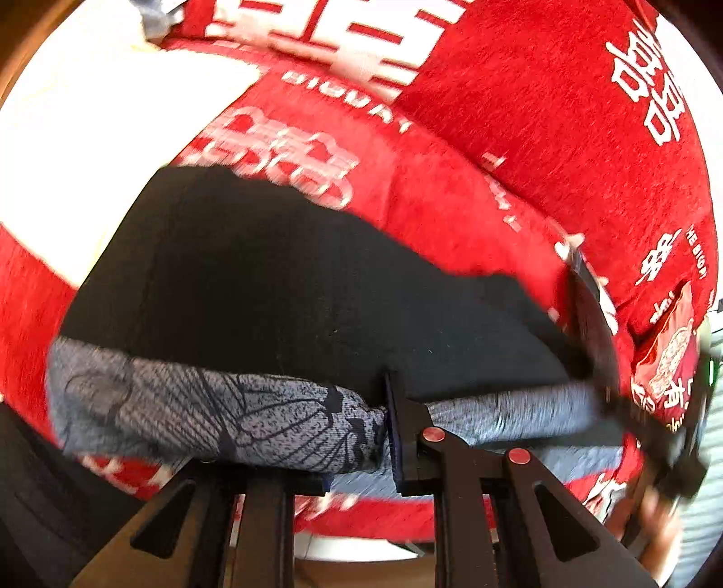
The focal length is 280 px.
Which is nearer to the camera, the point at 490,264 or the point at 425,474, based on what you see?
the point at 425,474

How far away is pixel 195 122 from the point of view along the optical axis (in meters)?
0.17

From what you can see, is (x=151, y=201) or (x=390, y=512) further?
(x=390, y=512)

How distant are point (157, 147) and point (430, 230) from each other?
0.28 meters

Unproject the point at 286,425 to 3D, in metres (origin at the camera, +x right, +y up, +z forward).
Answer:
(-0.021, -0.033, 0.071)

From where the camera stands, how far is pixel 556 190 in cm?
37.8

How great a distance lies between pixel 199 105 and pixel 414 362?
0.28 m

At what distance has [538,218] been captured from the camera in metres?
0.43

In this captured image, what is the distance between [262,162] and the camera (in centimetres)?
19.7

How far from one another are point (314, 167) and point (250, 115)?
0.09m

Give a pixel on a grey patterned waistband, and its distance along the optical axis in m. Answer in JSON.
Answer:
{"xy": [190, 416], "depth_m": 0.063}

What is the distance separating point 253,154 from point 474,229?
10.09 inches

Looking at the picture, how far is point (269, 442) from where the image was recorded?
2.61 inches

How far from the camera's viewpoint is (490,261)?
29.8cm

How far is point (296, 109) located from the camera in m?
0.24

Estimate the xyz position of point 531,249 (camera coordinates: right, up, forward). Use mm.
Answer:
(260, 90, 370)

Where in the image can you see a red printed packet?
(664, 362)

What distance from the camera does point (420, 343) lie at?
0.462ft

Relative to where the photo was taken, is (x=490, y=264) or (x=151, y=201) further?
(x=490, y=264)
